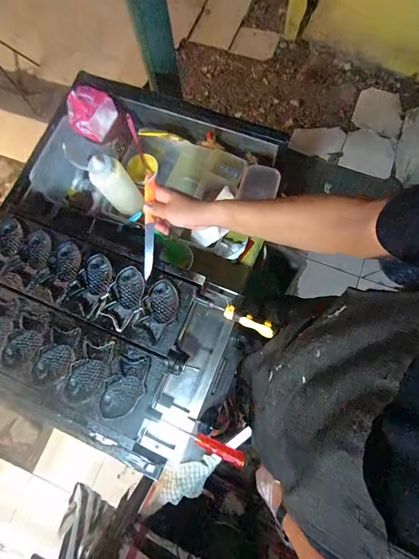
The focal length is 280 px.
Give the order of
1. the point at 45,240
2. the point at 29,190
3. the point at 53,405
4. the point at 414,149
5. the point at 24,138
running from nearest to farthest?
the point at 53,405 < the point at 45,240 < the point at 29,190 < the point at 414,149 < the point at 24,138

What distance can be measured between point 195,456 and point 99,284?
15.96 inches

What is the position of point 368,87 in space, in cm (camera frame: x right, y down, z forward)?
(95.1, -115.1, 168.9)

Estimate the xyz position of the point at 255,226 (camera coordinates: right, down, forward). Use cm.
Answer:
(8.0, -9.2, 48.8)

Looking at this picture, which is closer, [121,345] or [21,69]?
[121,345]

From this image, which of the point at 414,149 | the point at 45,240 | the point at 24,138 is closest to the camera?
the point at 45,240

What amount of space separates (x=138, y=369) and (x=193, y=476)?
33.6 centimetres

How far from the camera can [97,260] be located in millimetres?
615

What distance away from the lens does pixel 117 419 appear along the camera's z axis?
53.4 cm

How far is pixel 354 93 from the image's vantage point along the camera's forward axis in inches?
67.45

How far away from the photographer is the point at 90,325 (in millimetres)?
574

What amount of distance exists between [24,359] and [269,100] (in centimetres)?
181.3

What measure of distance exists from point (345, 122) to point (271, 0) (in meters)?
1.00

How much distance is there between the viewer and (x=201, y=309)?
2.067 feet

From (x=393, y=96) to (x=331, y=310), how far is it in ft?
6.37

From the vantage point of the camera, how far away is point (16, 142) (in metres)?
1.85

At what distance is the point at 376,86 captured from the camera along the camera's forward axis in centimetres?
168.1

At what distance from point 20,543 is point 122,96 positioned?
1895mm

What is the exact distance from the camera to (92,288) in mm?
596

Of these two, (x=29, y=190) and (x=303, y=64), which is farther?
(x=303, y=64)

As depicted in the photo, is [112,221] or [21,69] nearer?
[112,221]

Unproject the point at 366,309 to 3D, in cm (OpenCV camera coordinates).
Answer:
(16.2, 3.1, 29.1)

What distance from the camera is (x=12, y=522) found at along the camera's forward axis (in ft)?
4.35
